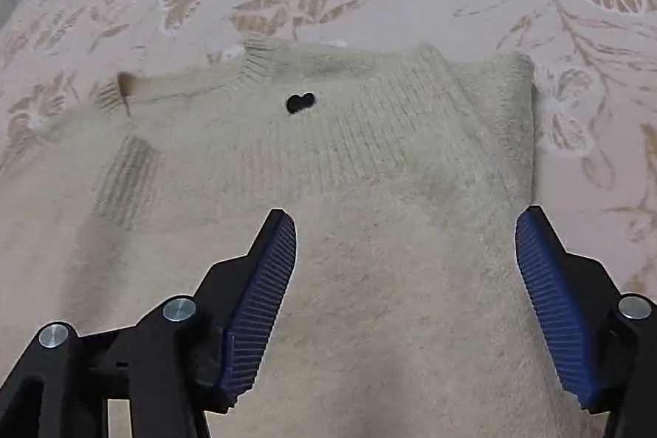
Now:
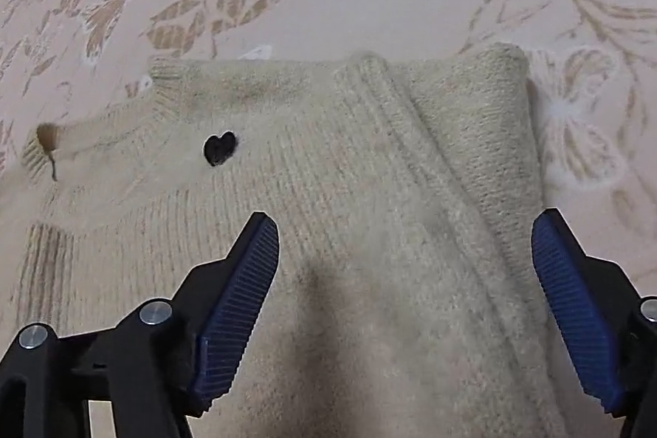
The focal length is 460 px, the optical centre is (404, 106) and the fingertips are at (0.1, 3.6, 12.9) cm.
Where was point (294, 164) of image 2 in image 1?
[366, 114]
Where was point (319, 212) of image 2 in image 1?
[384, 144]
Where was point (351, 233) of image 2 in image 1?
[411, 156]
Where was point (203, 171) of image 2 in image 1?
[284, 118]
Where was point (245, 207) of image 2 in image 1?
[322, 143]
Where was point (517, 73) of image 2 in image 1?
[526, 71]
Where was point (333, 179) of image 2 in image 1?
[396, 123]
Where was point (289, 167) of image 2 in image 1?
[360, 117]
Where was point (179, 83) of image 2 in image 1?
[271, 54]
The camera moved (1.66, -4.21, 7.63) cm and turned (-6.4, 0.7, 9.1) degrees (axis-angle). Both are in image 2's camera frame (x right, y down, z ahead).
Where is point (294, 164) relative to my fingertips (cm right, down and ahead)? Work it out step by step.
Same point in image 1: (366, 114)
Lens distortion: small
Without the rotation = (366, 114) rotated by (6.4, -0.7, -9.1) degrees = (358, 69)
Shift in y = 69 - 164 = -95 px
Pixels from centre = 69 - 106 = -37 px
Depth = (focal length × move down - pixels from centre × move ahead) / shift = (460 × (-4.21) - (-37) × 7.63) / (-95) = (-1936.6 - (-282.31)) / (-95) = -1654.29 / (-95) = 17.4 cm
Right of the camera = (x - centre x) × depth / focal length = (294 - 404) × 17.4 / 460 = -4.2 cm
Down from the camera = (y - centre y) × depth / focal length = (164 - 106) × 17.4 / 460 = 2.2 cm
Offset = (right, down, depth) - fingertips = (-4.2, 2.2, 17.4) - (0.1, 3.6, 12.9) = (-4.3, -1.4, 4.5) cm
Would closing now pinch that exact spot? no
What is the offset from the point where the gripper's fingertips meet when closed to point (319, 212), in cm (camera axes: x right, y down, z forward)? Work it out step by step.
Same point in image 1: (384, 144)
Lens distortion: small
Without the rotation = (384, 144) rotated by (6.4, -0.7, -9.1) degrees = (381, 96)
Shift in y = 96 - 212 = -116 px
Pixels from centre = 96 - 106 = -10 px
Depth = (focal length × move down - pixels from centre × move ahead) / shift = (460 × (-4.21) - (-10) × 7.63) / (-116) = (-1936.6 - (-76.3)) / (-116) = -1860.3 / (-116) = 16.0 cm
Right of the camera ≈ -3.1 cm
Down from the camera ≈ 3.8 cm
Offset = (right, down, depth) - fingertips = (-3.1, 3.8, 16.0) - (0.1, 3.6, 12.9) = (-3.2, 0.2, 3.1) cm
Would closing now pinch that exact spot? no
